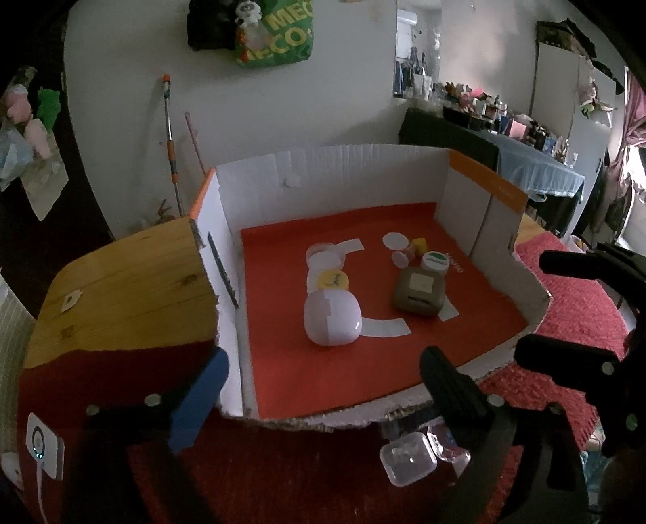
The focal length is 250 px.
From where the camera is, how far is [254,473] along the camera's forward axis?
0.13m

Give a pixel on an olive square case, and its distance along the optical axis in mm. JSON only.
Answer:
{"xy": [419, 292], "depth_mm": 211}

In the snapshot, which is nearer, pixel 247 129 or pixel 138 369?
pixel 138 369

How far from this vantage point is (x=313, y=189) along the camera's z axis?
264 mm

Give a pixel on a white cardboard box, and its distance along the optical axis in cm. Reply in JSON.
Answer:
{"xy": [331, 169], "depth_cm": 25.4}

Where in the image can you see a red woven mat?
(573, 298)

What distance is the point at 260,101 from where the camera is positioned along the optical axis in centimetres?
91.8

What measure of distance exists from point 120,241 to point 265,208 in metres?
0.31

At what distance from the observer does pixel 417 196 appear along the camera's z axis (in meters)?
0.30

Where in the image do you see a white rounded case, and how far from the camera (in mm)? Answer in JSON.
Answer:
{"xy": [331, 317], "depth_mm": 186}

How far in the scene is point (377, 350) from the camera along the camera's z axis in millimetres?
192

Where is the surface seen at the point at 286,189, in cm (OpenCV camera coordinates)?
(-4.1, -9.8, 25.4)

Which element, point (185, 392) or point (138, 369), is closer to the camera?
point (185, 392)

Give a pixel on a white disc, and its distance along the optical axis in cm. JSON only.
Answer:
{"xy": [396, 242], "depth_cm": 29.0}

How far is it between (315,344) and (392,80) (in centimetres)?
139.4

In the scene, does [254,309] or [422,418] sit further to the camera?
[254,309]

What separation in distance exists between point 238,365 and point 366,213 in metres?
0.23

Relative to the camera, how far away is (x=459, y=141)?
2.647 ft

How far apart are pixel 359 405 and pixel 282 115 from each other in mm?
1246

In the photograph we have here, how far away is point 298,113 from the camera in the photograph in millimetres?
1011

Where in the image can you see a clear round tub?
[325,255]

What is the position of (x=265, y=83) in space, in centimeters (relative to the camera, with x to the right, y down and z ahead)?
(-26.9, -91.2, 85.5)

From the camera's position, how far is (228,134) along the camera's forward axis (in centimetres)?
99.1
